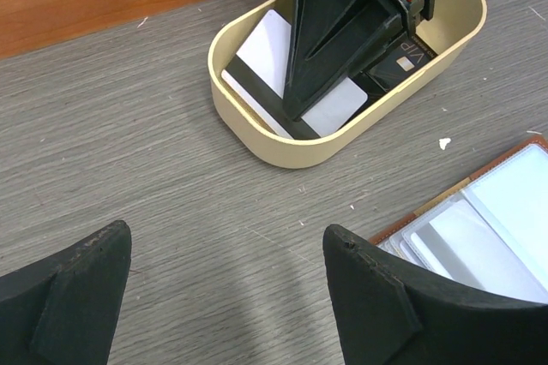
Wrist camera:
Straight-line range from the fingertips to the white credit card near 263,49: 140 mm.
